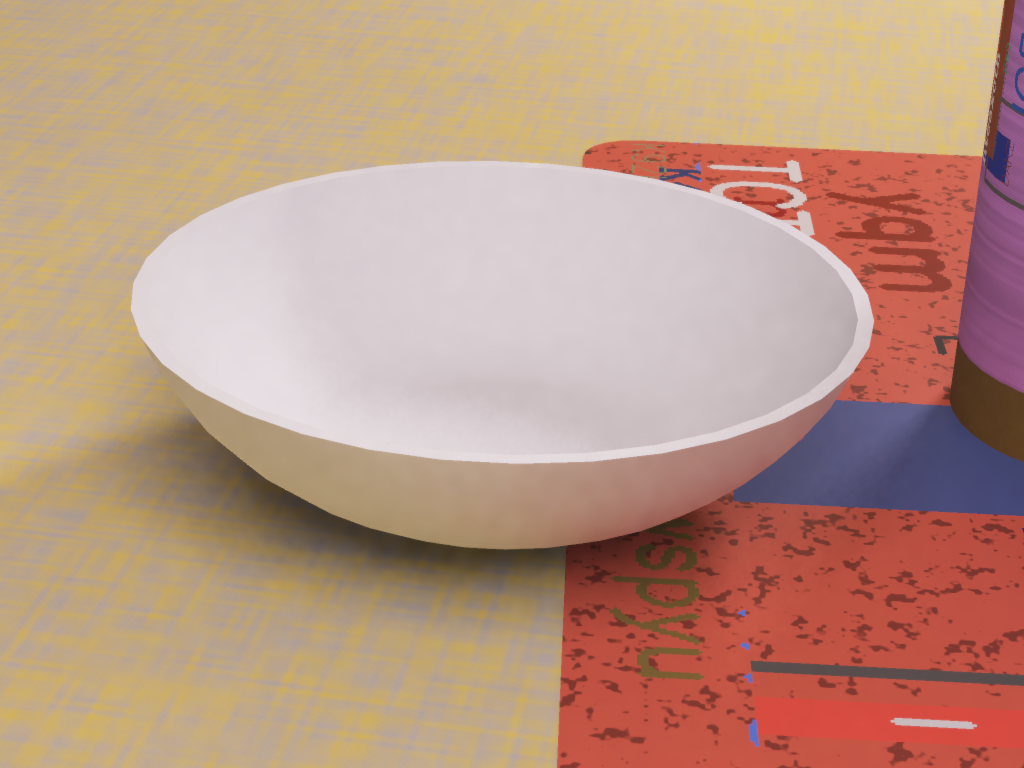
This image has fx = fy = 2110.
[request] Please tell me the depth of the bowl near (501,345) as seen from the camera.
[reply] Roughly 0.457 m.
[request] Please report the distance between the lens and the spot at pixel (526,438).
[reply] I'd estimate 0.424 m.
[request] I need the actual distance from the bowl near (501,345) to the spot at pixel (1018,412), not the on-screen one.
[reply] My estimate is 0.110 m.
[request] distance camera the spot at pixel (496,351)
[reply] Close to 0.457 m.
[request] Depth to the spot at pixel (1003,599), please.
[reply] I'd say 0.383 m.
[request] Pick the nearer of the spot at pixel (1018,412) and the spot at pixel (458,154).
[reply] The spot at pixel (1018,412), I think.
